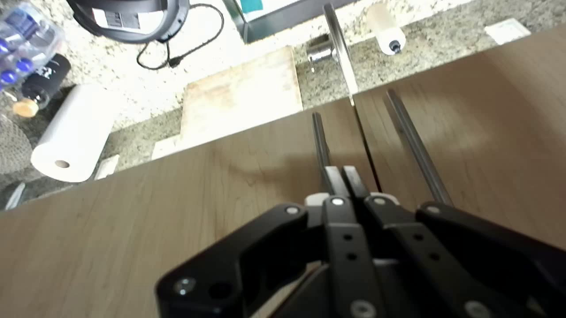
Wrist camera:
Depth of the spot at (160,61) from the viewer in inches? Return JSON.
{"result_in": 39.8}
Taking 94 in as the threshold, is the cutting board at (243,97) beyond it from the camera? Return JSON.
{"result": false}
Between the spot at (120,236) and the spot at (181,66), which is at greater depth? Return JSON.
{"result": "spot at (181,66)"}
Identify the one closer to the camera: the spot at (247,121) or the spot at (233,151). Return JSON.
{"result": "spot at (233,151)"}
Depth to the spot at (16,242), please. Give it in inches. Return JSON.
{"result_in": 19.6}
